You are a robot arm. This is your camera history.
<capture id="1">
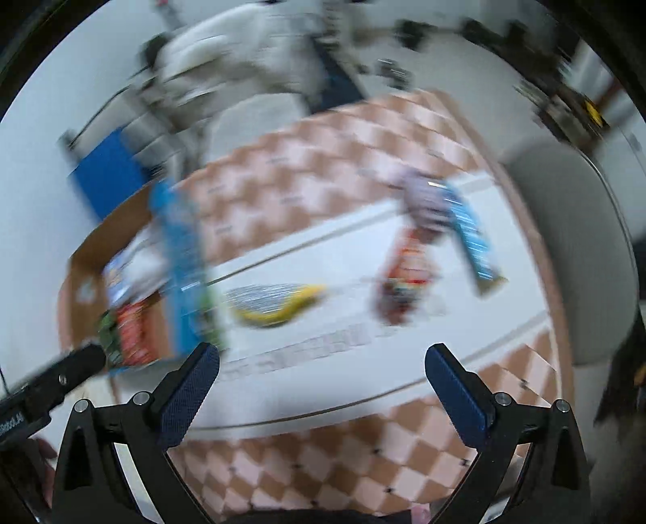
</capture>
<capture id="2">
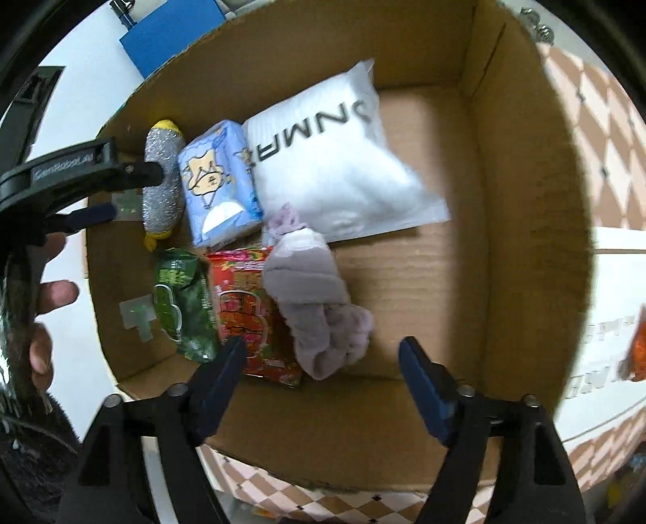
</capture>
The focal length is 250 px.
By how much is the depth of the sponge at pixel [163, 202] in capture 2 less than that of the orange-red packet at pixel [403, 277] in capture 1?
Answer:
3.1 inches
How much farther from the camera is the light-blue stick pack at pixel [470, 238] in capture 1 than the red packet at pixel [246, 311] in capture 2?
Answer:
4.5 inches
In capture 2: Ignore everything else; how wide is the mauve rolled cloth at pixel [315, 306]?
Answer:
1.6 inches
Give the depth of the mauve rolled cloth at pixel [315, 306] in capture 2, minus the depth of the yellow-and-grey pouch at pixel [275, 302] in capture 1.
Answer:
-8.0 inches
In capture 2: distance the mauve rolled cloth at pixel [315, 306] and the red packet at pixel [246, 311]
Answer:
2.8 inches
